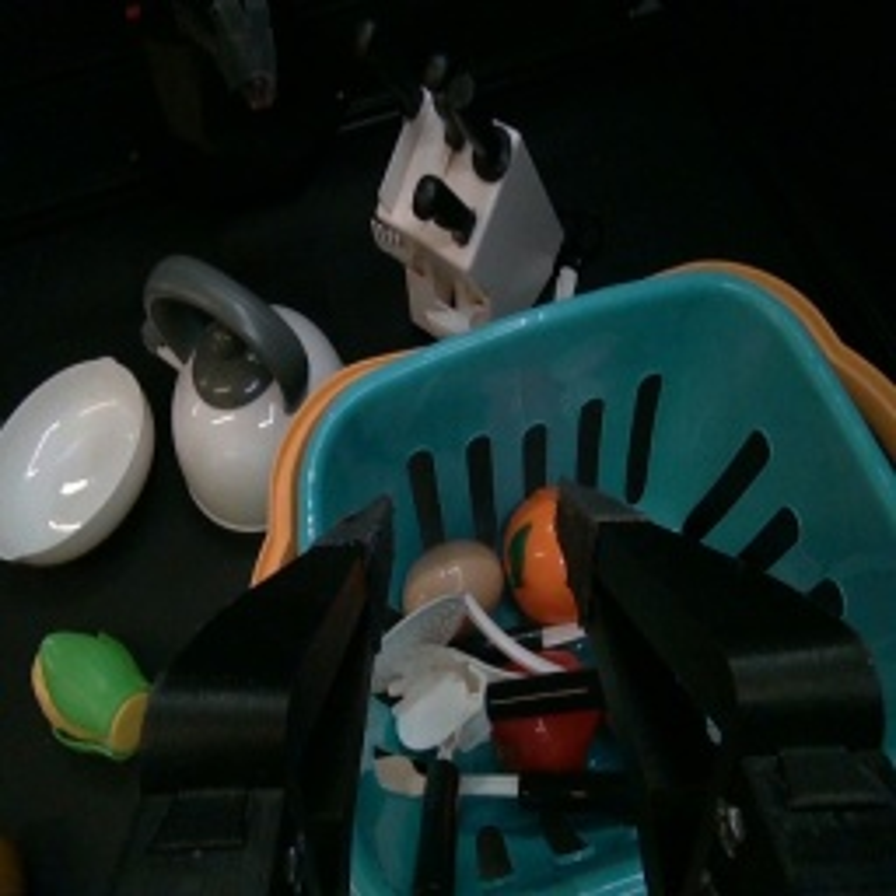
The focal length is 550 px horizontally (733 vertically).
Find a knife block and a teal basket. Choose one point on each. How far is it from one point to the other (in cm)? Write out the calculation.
Knife block: at (477, 204), depth ≈ 32.0 cm
Teal basket: at (701, 456), depth ≈ 29.1 cm
Gap in the image plane ≈ 16.1 cm
Depth gap = 32.0 - 29.1 = 2.9 cm
Straight-line distance = sqrt(gap in the image plane^2 + depth gap^2) = sqrt(16.1^2 + 2.9^2) = 16.4 cm
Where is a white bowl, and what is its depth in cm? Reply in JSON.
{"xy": [71, 456], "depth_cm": 38.4}
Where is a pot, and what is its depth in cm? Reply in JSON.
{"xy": [239, 397], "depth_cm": 32.3}
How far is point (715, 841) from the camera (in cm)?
7.9
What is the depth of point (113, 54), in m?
0.622
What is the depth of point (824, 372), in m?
0.221
